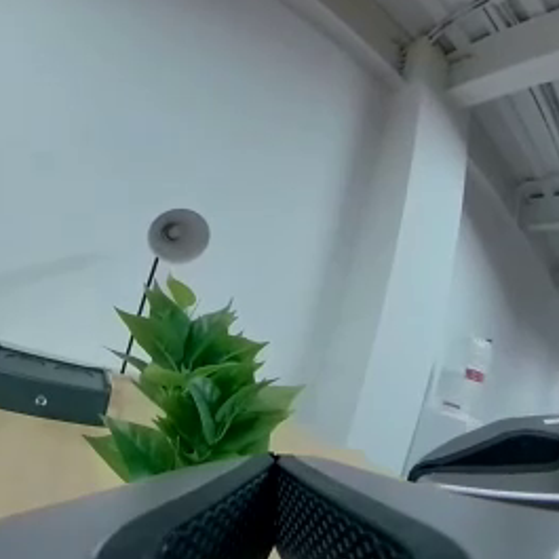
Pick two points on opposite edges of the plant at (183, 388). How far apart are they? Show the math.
Actual size: about 16.9 cm
Edge pixels: (106, 458), (242, 336)
Size in the image = sqrt((242 - 106)^2 + (458 - 336)^2) = 183 px
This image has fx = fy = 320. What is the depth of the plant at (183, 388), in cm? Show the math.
Depth = focal length * actual size / size in the image = 320 * 16.9 / 183 = 29.6 cm
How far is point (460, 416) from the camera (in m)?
1.50
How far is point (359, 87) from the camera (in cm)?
143.7
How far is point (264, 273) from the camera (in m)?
1.25
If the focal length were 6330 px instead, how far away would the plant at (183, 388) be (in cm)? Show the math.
Depth = focal length * actual size / size in the image = 6330 * 16.9 / 183 = 584.6 cm
